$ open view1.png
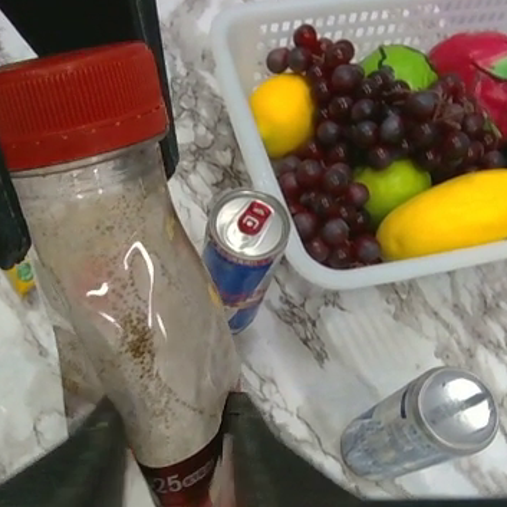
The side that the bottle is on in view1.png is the left.
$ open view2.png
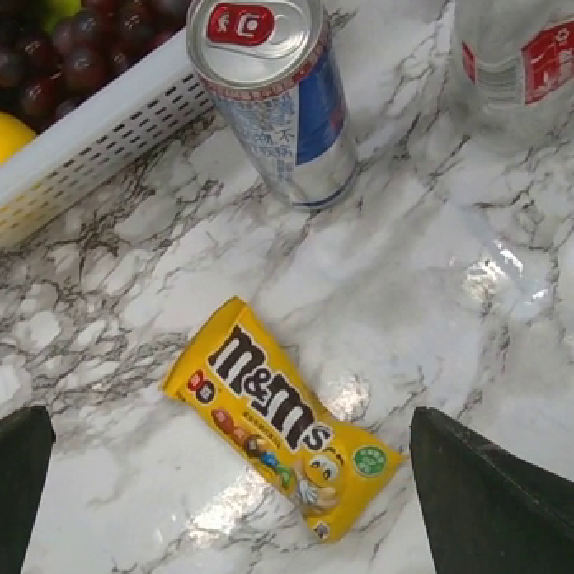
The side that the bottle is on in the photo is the right.
